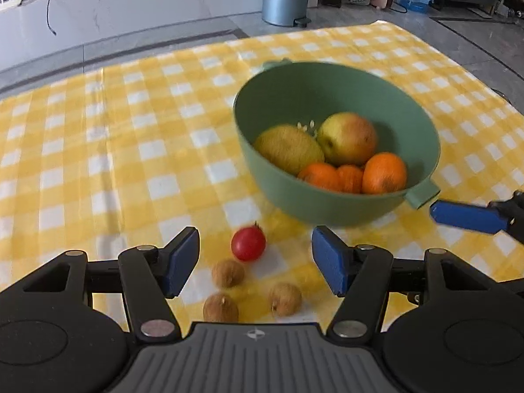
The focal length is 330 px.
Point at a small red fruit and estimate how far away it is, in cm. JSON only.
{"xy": [249, 239], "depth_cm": 25.9}
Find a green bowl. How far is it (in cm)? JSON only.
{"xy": [291, 92], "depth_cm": 36.3}
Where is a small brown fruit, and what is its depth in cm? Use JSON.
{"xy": [218, 308], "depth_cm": 21.5}
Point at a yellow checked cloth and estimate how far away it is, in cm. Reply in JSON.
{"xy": [103, 162], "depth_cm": 33.8}
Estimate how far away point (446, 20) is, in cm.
217.6
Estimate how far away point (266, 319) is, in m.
0.231
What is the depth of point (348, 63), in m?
0.532
